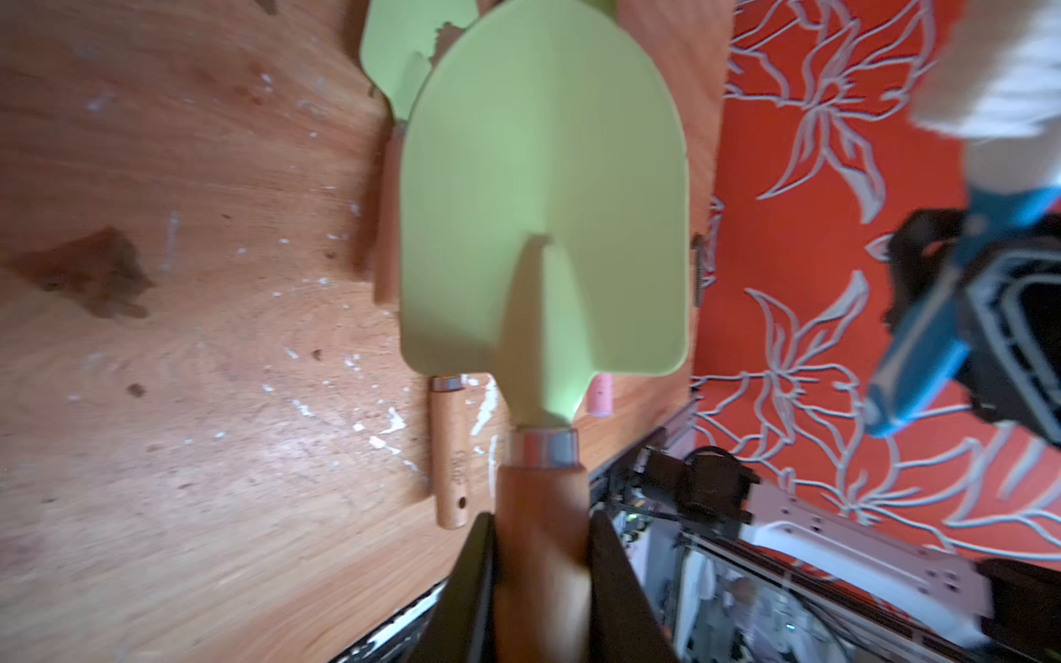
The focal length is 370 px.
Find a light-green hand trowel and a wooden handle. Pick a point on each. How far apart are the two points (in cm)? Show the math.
Light-green hand trowel: pixel (547, 171), depth ~ 8.2 cm
Wooden handle: pixel (543, 498), depth ~ 7.3 cm
Offset across the image ~ 6.4 cm
Depth offset = 8.2 - 7.3 = 0.9 cm
Total distance = sqrt(offset across the image**2 + depth offset**2) = sqrt(6.4**2 + 0.9**2) = 6.5 cm
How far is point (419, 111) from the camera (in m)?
0.080
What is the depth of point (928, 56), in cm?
55.8
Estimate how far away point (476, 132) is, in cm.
8.1
